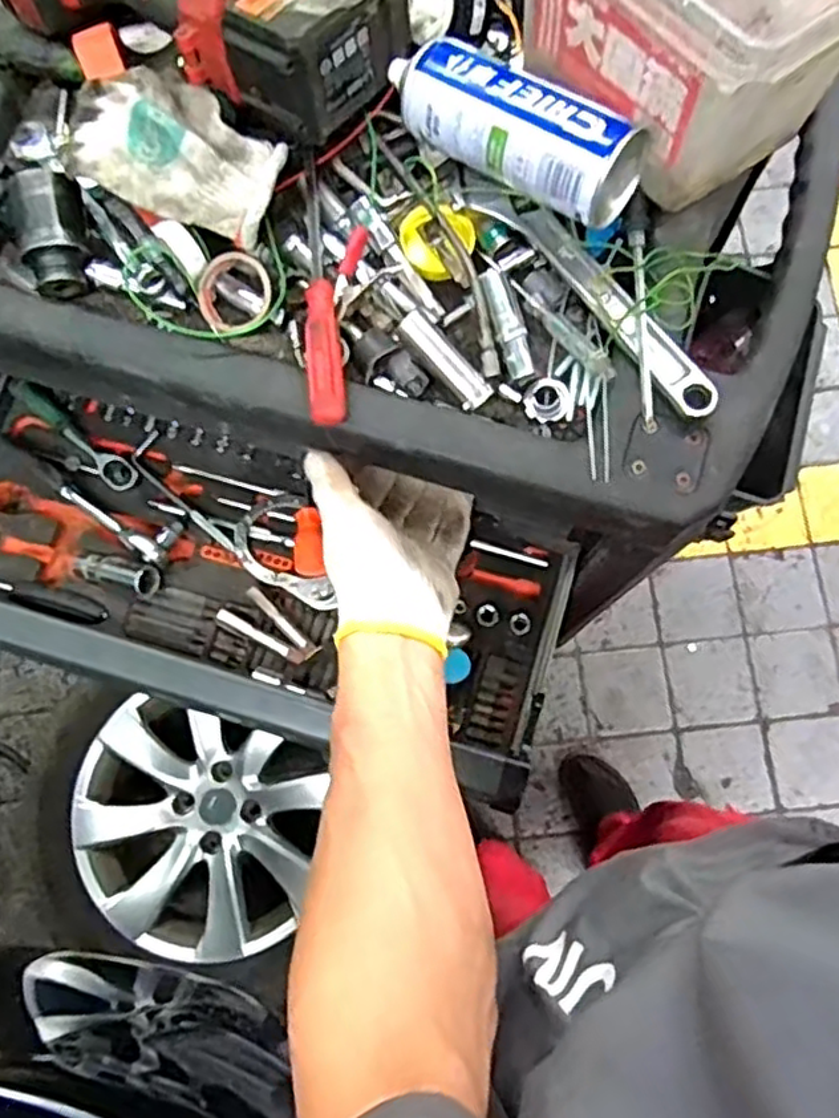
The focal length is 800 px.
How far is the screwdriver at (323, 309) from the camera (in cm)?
55.5
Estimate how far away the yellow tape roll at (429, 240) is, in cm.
58.5
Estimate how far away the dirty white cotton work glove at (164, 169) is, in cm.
56.0
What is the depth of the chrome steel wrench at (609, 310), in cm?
54.9
